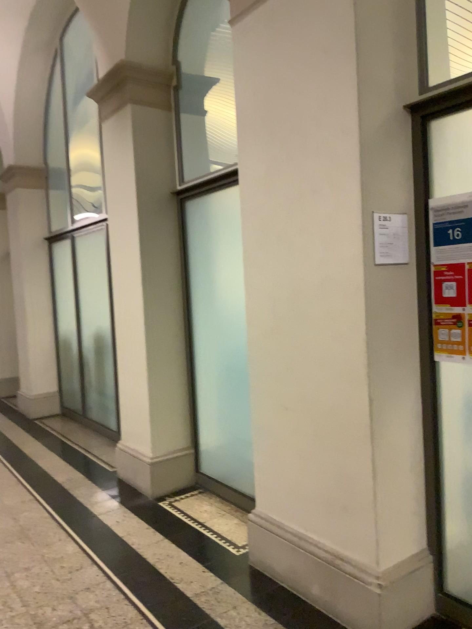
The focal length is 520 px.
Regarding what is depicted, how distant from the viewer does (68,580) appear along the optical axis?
106 inches

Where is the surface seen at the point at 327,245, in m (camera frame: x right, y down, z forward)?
(0.39, -0.27, 2.25)

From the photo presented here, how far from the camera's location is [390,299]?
216 centimetres

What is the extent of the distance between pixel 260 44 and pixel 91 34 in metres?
1.97

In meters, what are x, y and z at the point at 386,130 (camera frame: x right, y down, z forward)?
(0.62, -0.73, 2.16)

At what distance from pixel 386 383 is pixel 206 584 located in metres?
1.37

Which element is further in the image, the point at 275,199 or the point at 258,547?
the point at 258,547

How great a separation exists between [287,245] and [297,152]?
42cm

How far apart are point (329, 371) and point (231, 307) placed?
133cm

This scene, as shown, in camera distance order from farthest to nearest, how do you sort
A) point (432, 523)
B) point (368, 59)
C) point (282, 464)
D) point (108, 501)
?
point (108, 501), point (282, 464), point (432, 523), point (368, 59)

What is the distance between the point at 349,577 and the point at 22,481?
2.89 meters

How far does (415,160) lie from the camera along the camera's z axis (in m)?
2.20

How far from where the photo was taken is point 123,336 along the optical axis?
405 centimetres

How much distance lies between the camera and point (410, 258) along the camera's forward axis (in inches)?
87.0

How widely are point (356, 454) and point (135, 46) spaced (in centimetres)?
320

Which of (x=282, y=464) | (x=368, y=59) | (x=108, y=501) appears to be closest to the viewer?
(x=368, y=59)

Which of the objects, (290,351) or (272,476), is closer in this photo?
(290,351)

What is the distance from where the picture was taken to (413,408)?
2.22m

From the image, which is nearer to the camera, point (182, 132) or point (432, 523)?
point (432, 523)

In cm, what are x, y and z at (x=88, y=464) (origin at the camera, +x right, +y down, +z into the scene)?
(-124, 133, 444)

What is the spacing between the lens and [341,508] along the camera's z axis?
227 centimetres

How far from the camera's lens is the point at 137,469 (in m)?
3.88

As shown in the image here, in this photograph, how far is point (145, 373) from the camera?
3.81 metres
